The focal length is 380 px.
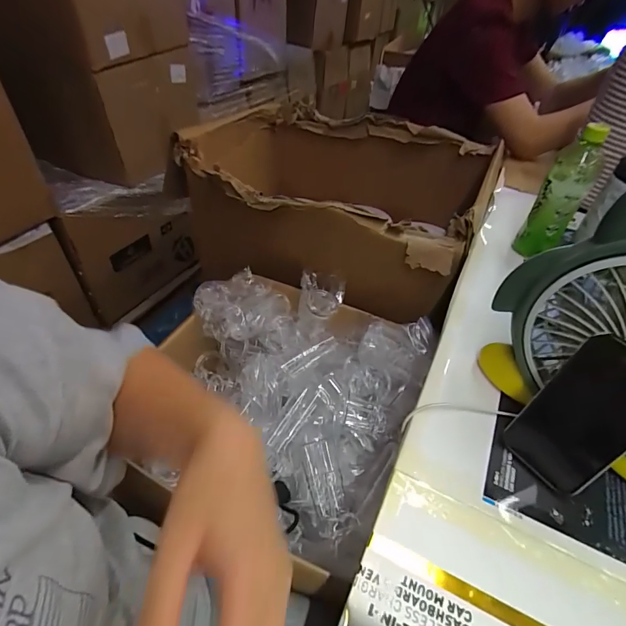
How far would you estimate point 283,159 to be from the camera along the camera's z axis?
44.91 inches

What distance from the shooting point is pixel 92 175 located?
121.2 centimetres

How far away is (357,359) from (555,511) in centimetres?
36.0

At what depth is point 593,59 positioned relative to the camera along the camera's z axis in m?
1.44

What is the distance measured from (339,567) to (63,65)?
132.1 cm

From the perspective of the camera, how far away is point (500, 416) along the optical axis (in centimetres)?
42.0

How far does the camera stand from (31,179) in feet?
3.16

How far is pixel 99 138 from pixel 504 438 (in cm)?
126.0

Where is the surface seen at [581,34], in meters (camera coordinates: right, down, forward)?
(1.137, -1.179, 1.623)

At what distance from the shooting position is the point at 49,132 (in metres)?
1.18

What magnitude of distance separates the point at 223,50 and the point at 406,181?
100.5cm

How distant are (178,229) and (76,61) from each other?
565mm

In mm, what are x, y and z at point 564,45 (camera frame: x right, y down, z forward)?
(1060, -1129, 1619)

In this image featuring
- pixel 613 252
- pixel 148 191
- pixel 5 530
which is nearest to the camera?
pixel 5 530

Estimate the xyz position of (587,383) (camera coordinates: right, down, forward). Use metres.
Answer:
(0.241, 0.062, 0.338)

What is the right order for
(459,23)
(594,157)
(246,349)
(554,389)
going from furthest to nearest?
(459,23) → (246,349) → (594,157) → (554,389)

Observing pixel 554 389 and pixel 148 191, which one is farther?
pixel 148 191

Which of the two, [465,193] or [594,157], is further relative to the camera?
[465,193]

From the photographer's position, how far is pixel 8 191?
958 millimetres

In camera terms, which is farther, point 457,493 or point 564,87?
point 564,87

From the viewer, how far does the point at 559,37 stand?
157.0 centimetres

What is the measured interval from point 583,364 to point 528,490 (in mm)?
132

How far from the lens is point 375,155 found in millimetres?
1013
